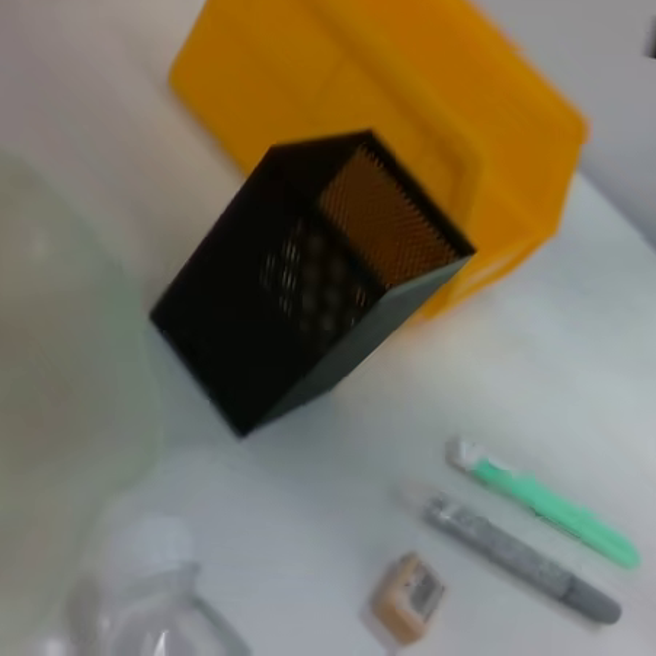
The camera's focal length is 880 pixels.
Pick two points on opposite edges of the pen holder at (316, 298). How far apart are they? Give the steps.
Real size ~ 12.7 cm
Edges: (190, 371), (406, 171)
Size in the image = sqrt((406 - 190)**2 + (371 - 171)**2) = 294 px
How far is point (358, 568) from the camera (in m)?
0.37
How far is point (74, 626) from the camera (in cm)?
29.2
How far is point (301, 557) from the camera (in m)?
0.36
